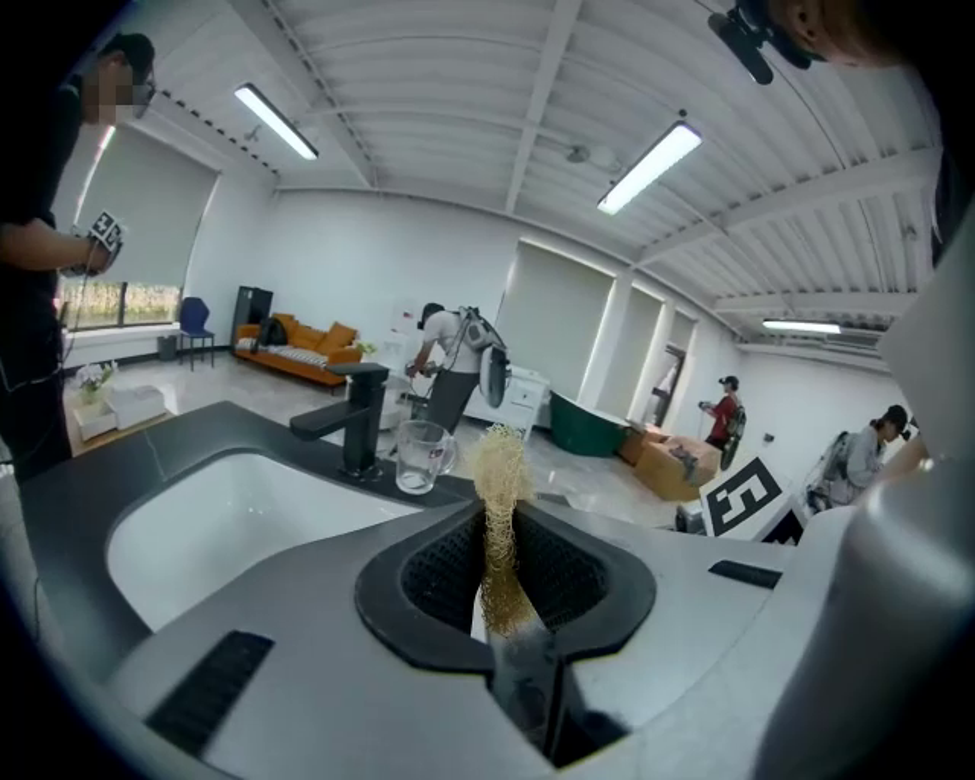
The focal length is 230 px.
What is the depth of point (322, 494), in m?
0.291
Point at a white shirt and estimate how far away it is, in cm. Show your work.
Pixel: (442, 329)
Opposite edges: (434, 316), (464, 372)
Size in the image = sqrt((464 - 434)^2 + (372 - 316)^2) = 64 px
True size: about 44.3 cm
Distance = focal length * true size / size in the image = 230 * 44.3 / 64 = 159.2 cm
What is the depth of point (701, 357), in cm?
339.6
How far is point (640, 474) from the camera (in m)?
2.475
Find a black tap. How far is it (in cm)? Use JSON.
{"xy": [360, 413], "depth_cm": 29.5}
